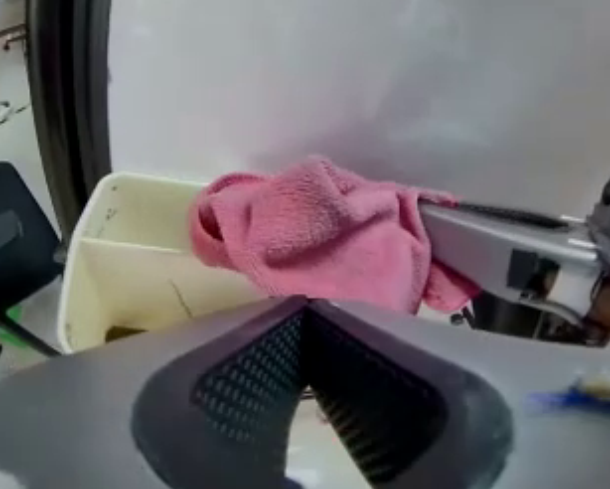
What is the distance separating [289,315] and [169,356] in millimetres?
41

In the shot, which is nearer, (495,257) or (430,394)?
(430,394)

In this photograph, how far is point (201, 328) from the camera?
0.093 meters

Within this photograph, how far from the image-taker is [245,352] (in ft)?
0.275

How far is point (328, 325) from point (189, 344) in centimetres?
4.3

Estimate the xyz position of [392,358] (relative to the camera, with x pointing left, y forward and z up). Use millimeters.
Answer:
(-21, 76, -29)

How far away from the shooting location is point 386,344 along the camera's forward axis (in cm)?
8.1

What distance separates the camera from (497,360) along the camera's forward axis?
69mm

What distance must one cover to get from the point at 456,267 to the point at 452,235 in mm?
18

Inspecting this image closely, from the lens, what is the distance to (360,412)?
0.095 metres

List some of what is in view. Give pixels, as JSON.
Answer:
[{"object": "cloth", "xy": [314, 229]}]

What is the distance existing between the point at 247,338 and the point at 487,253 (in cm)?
12.1

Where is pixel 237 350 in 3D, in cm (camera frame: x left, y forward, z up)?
(1.8, 8.1, -2.8)

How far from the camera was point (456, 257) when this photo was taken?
6.10 inches

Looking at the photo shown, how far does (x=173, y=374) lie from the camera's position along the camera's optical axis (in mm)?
69

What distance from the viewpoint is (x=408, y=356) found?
7.5 cm
